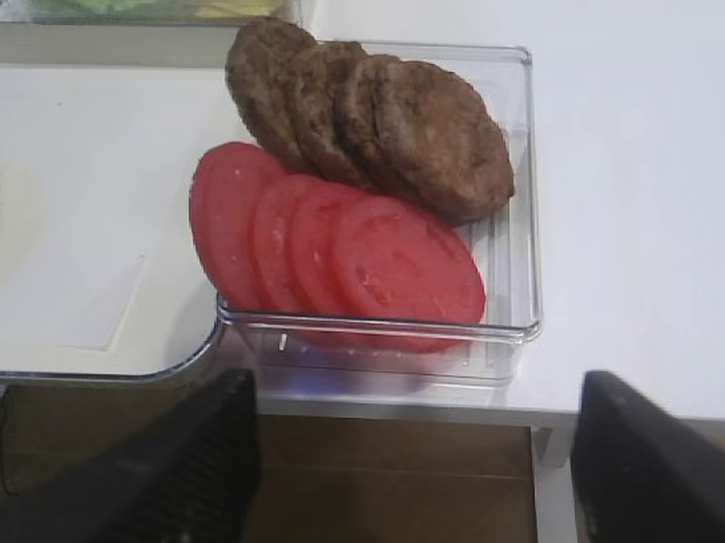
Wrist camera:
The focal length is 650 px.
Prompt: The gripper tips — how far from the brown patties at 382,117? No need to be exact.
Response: About 0.21 metres from the brown patties at 382,117.

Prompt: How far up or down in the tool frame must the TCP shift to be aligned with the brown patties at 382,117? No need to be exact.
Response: Shift 0.03 metres up.

